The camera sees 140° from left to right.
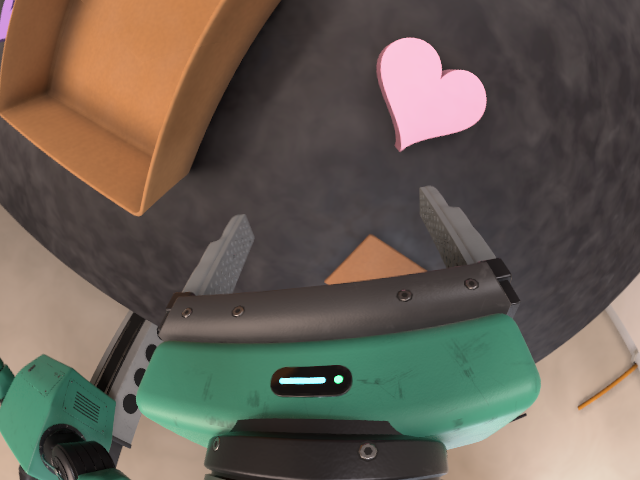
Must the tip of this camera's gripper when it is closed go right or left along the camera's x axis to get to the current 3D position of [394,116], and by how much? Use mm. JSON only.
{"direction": "right", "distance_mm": 53}

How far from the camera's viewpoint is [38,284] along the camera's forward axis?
3.527ft

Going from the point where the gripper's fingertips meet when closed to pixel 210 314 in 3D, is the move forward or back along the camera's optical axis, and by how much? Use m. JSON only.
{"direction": "back", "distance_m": 0.086}

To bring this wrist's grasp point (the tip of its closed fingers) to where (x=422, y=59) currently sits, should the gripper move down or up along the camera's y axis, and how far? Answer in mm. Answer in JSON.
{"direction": "up", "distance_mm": 124}

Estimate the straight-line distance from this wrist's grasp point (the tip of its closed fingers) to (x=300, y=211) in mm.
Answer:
114

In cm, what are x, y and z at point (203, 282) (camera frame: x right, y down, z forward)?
(-5.5, 2.0, 11.4)

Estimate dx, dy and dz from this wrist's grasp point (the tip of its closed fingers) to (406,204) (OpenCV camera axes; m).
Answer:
(0.082, -0.020, 0.097)

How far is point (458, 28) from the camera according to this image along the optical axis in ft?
0.50

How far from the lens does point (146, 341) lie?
67.2 centimetres

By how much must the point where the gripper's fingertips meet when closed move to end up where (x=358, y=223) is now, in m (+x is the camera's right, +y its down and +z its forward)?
(0.033, -0.001, 0.114)

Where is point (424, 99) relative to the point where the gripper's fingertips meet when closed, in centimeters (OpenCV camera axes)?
(7.6, -9.6, 1.6)

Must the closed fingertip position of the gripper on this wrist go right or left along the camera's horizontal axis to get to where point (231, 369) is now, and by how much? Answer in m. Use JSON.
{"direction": "left", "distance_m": 0.031}

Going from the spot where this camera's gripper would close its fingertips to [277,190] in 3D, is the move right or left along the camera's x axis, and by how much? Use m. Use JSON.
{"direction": "left", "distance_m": 0.051}

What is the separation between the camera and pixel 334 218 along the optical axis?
10.86 inches

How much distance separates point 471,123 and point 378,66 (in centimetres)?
9.3

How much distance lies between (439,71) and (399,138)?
69mm

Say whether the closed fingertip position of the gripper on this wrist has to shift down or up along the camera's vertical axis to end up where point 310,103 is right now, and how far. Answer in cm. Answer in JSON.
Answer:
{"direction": "up", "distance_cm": 10.2}

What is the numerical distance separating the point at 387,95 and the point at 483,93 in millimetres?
87

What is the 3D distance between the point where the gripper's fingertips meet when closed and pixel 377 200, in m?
0.11

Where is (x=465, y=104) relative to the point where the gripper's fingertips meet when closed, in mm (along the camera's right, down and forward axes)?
(114, -97, 13)
